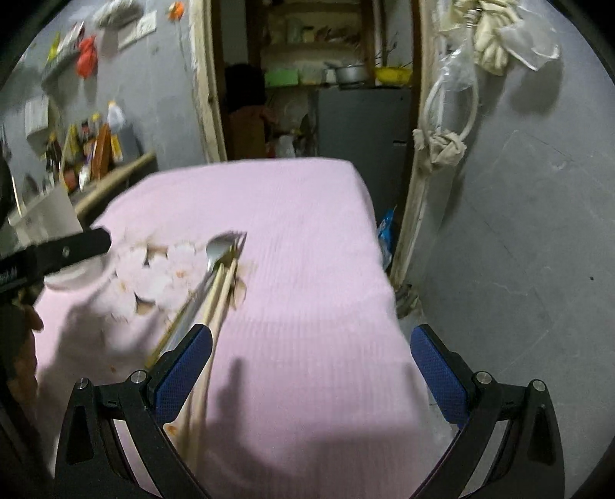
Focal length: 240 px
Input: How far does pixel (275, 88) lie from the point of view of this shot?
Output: 1482 mm.
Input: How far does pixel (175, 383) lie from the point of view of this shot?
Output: 69 mm.
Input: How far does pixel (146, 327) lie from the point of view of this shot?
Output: 154 mm.
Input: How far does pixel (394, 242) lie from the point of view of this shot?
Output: 1037 mm.
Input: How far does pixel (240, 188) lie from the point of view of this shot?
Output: 330 mm.
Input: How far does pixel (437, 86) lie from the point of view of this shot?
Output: 413 mm.
